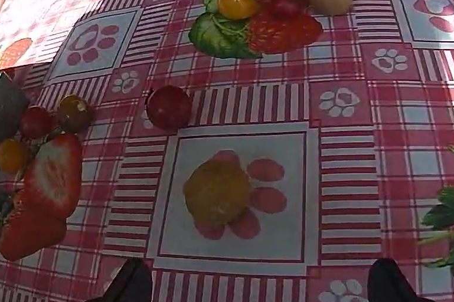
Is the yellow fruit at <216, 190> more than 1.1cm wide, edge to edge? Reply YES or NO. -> YES
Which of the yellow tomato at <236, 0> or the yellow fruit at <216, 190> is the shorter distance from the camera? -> yellow fruit
